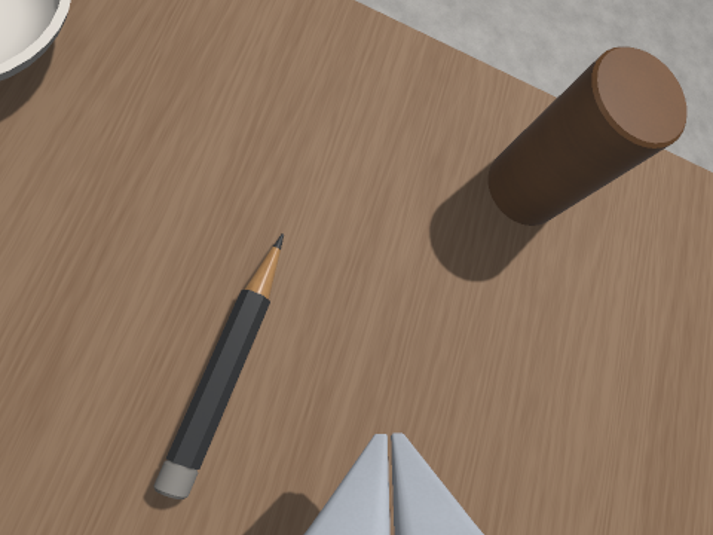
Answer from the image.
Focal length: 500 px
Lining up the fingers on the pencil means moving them 2in to the left and 0in up.
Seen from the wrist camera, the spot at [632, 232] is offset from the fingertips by 4in to the right.
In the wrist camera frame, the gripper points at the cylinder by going up.
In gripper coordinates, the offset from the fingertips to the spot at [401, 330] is 0in to the right, 0in up and 2in forward.
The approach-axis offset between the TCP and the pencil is 1in.
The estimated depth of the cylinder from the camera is 6in.
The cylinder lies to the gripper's right.
